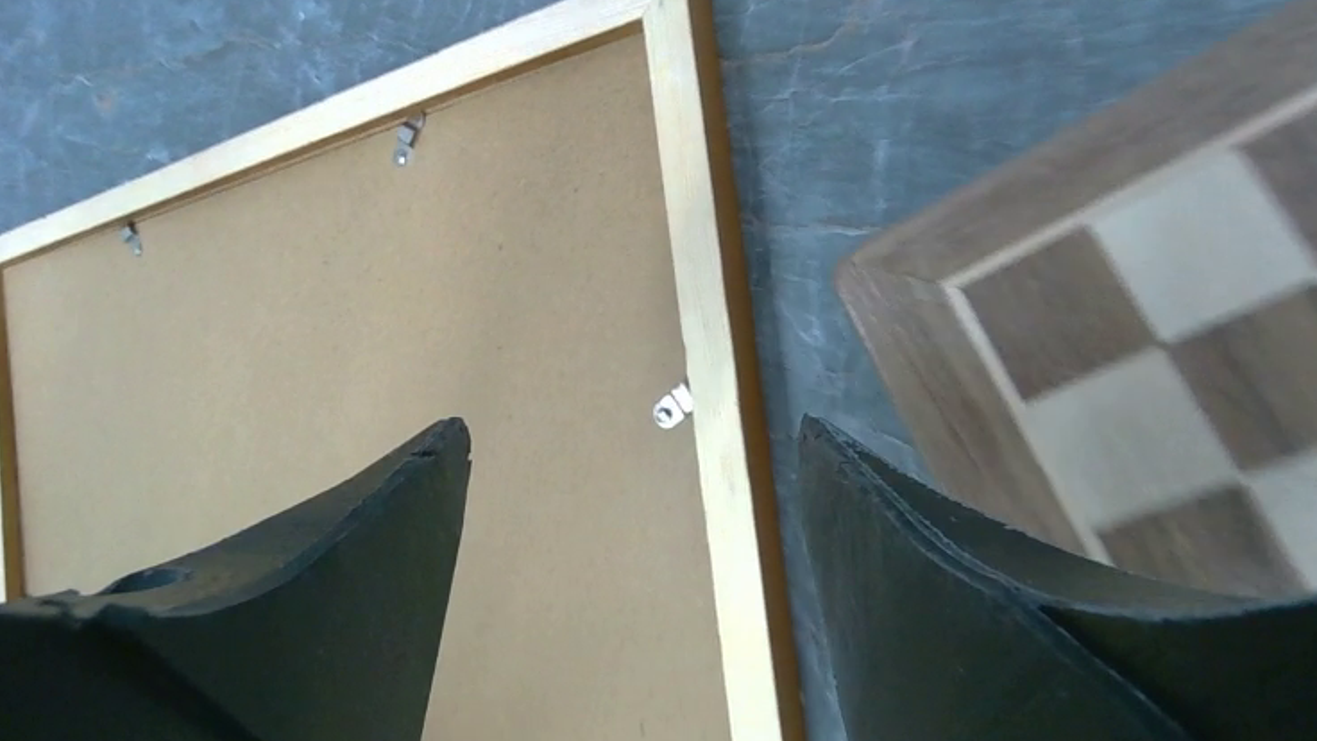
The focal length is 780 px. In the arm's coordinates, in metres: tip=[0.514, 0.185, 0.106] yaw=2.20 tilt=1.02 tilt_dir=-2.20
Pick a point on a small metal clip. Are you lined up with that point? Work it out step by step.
Small metal clip: at (410, 126)
Going straight down, the gripper lands at: (757, 420)
Offset right in the picture: about -0.136 m
Offset up in the picture: about 0.109 m
Picture right, in the arm's axes = (cos(yaw), sin(yaw)) = (cos(2.20), sin(2.20)) = (-0.589, 0.808)
Picture up, in the arm's axes = (-sin(yaw), cos(yaw)) = (-0.808, -0.589)
Move = offset right * picture right + offset up * picture up = -0.136 * (-0.589, 0.808) + 0.109 * (-0.808, -0.589) = (-0.008, -0.174) m
New position = tip + move = (0.514, 0.185) + (-0.008, -0.174) = (0.506, 0.011) m
Distance to move = sqrt((-0.008)^2 + (-0.174)^2) = 0.174 m
Lined up (within 0.02 m)? 0.174 >= 0.02, so no
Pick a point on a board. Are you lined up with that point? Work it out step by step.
Board: at (358, 296)
Going straight down, the gripper lands at: (757, 420)
Offset right in the picture: about -0.168 m
Offset up in the picture: about 0.047 m
Picture right, in the arm's axes = (cos(yaw), sin(yaw)) = (cos(2.20), sin(2.20)) = (-0.589, 0.808)
Picture up, in the arm's axes = (-sin(yaw), cos(yaw)) = (-0.808, -0.589)
Move = offset right * picture right + offset up * picture up = -0.168 * (-0.589, 0.808) + 0.047 * (-0.808, -0.589) = (0.061, -0.163) m
New position = tip + move = (0.514, 0.185) + (0.061, -0.163) = (0.575, 0.022) m
Distance to move = sqrt(0.061^2 + (-0.163)^2) = 0.174 m
Lined up (within 0.02 m)? 0.174 >= 0.02, so no
